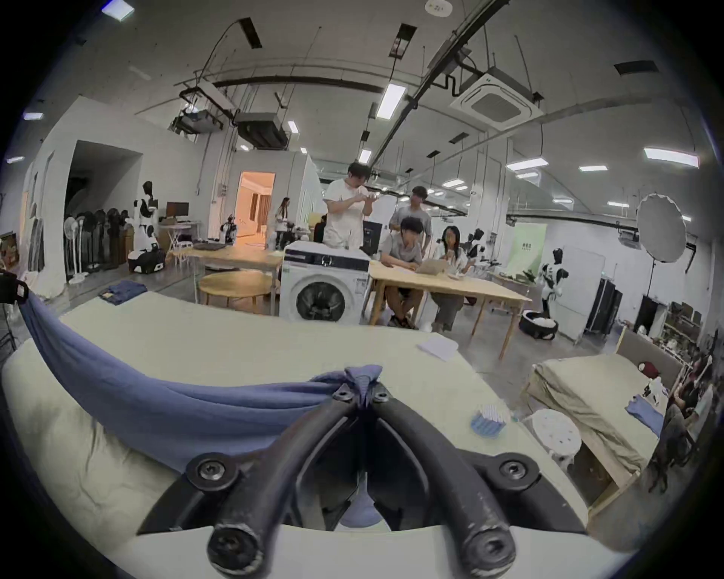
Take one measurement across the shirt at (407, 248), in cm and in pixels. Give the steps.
Physical span ~ 43.4 cm
Edges: (384, 240), (421, 253)
Span in pixels = sqrt((421 - 384)**2 + (253 - 240)**2) = 39 px
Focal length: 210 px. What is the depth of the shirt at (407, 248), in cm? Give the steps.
Distance = focal length * physical span / span in pixels = 210 * 43.4 / 39 = 233.7 cm
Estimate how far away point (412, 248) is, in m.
2.26
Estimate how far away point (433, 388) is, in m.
0.64
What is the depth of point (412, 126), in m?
5.92
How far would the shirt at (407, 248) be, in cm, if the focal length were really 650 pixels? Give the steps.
Distance = focal length * physical span / span in pixels = 650 * 43.4 / 39 = 723.3 cm
